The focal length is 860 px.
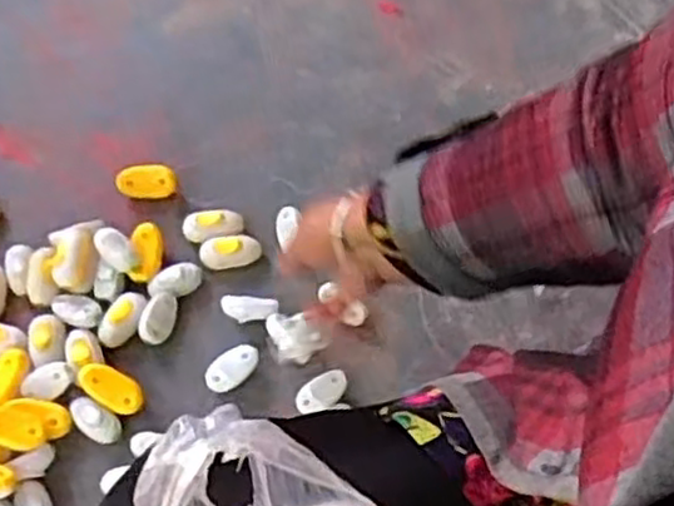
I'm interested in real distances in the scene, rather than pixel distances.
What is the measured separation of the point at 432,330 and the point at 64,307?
0.36 metres

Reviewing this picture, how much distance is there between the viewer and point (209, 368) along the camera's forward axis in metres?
0.84

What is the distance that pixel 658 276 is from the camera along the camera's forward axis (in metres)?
0.25

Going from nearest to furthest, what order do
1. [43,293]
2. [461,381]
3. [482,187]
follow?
[461,381]
[482,187]
[43,293]

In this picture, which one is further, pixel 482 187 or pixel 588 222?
pixel 482 187

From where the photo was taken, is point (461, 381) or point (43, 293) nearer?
point (461, 381)

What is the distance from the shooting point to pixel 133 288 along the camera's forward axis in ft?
2.92

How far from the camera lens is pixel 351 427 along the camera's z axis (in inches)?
17.29

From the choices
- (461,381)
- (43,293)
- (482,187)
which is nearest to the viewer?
(461,381)

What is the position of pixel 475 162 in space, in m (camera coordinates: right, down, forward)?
(0.078, -0.049, 0.484)

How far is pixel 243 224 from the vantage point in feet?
3.06

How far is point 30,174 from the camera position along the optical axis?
976 millimetres

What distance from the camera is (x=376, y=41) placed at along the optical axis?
1.06 m

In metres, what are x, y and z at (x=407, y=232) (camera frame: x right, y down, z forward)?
(0.048, -0.012, 0.565)

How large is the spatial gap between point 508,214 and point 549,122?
5.3 centimetres

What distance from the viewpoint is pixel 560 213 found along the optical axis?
0.44 metres

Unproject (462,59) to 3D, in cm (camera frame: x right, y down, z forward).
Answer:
(15.2, -22.4, 104.1)

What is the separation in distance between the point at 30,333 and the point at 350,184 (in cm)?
35.9

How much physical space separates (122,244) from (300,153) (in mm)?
217

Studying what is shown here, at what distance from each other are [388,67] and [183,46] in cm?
24.9

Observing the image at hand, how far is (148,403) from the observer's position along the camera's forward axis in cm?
83.6

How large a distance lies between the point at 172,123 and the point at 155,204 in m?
0.11
